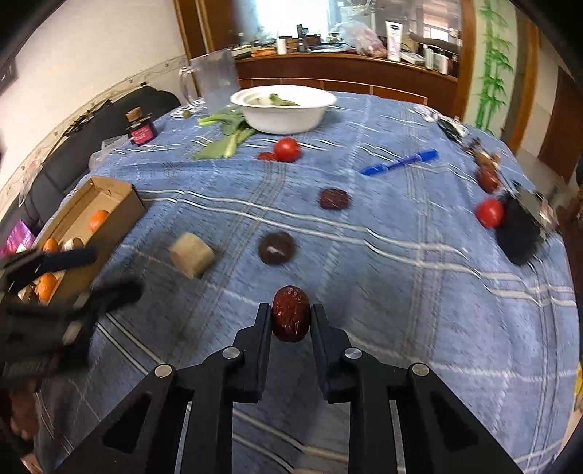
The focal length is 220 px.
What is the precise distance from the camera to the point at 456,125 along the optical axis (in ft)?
0.97

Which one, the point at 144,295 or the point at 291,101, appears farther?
the point at 291,101

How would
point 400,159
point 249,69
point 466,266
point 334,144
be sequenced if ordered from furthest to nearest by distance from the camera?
point 249,69 → point 334,144 → point 400,159 → point 466,266

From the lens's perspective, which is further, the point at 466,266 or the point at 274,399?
the point at 466,266

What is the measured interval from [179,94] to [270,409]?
174.1 centimetres

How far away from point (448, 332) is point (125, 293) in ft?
0.68

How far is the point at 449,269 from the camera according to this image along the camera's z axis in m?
0.14

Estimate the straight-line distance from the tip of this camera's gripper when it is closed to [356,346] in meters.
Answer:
0.05

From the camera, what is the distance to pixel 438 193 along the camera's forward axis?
7.51 inches

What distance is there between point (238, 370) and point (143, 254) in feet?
0.56

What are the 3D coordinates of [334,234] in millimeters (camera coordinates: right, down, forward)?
(37, -13, 175)

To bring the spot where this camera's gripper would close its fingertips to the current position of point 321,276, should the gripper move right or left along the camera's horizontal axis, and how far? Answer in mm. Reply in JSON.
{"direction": "right", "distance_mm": 22}

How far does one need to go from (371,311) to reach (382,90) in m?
0.82

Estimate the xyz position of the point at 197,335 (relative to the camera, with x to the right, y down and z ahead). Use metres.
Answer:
(-0.062, 0.058, 0.137)

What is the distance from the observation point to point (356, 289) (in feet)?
0.48

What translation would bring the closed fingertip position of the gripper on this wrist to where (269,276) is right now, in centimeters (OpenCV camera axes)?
(-1.5, -1.9, 3.0)

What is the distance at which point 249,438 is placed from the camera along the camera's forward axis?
0.308 ft

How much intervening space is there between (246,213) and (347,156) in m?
0.14

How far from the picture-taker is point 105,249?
7.26 inches

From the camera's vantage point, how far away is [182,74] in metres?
0.30

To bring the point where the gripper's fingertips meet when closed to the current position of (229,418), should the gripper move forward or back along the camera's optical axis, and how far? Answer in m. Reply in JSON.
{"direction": "back", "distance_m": 0.074}

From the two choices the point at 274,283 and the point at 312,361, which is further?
the point at 274,283

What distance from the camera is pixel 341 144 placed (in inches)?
10.13

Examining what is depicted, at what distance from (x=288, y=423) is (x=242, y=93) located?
397 mm

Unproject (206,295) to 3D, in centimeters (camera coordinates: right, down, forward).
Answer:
(-6.0, 3.3, 15.5)

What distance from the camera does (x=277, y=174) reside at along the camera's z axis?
8.84 inches

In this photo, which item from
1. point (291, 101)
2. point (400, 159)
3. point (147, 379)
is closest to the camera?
point (147, 379)
